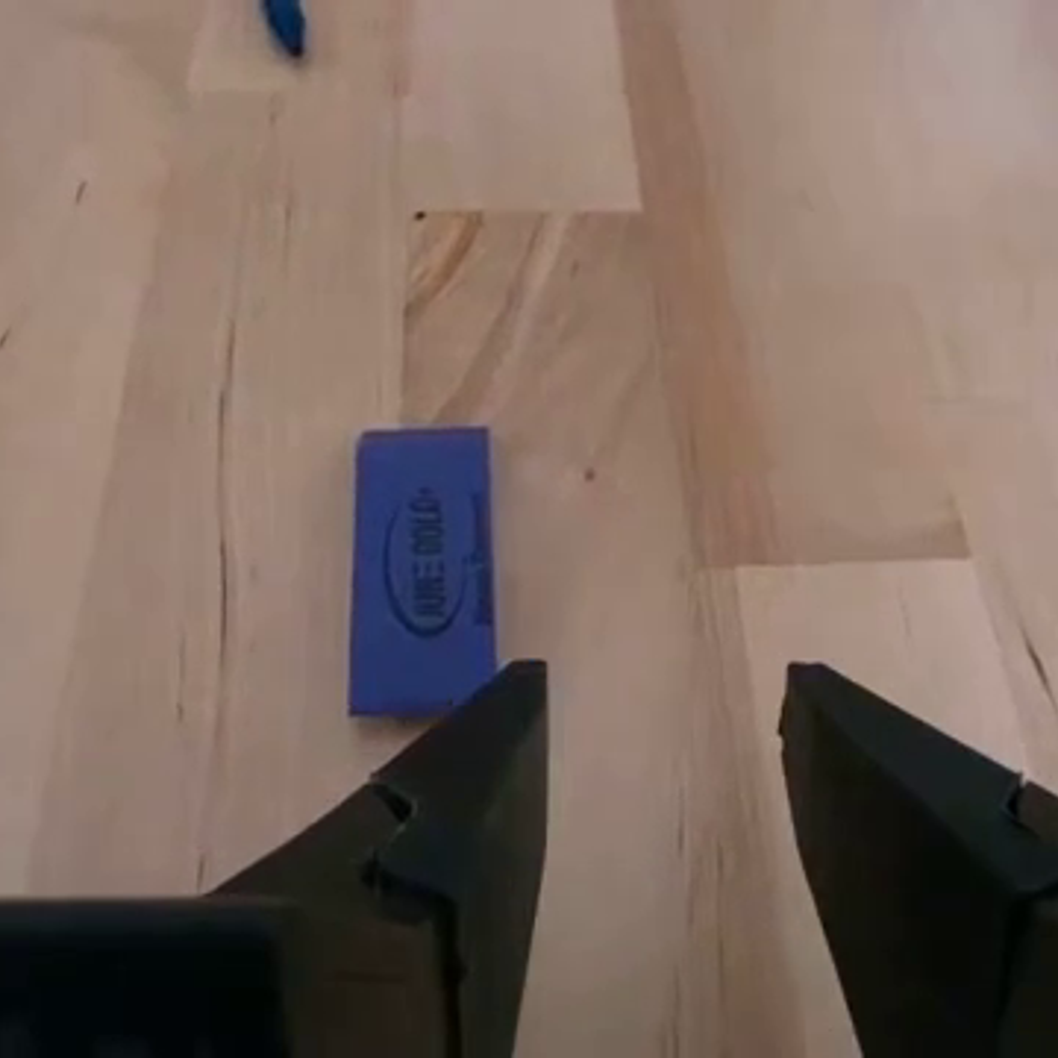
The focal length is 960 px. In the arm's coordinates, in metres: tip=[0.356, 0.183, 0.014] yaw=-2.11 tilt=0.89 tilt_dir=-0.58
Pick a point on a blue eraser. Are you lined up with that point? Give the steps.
Blue eraser: pixel (421, 533)
Going straight down, the gripper lands at: (649, 772)
Error right in the picture ≈ -0.034 m
Error up in the picture ≈ 0.033 m
Picture right, in the arm's axes = (cos(yaw), sin(yaw)) = (cos(-2.11), sin(-2.11)) = (-0.513, -0.858)
Picture up, in the arm's axes = (-sin(yaw), cos(yaw)) = (0.858, -0.513)
Move = error right · picture right + error up · picture up = -0.034 · (-0.513, -0.858) + 0.033 · (0.858, -0.513) = (0.046, 0.012) m
Goal = tip + move = (0.356, 0.183) + (0.046, 0.012) = (0.402, 0.195) m
Length of the move = √(0.046² + 0.012²) = 0.048 m
Lined up (within 0.02 m)? 0.048 ≥ 0.02, so no
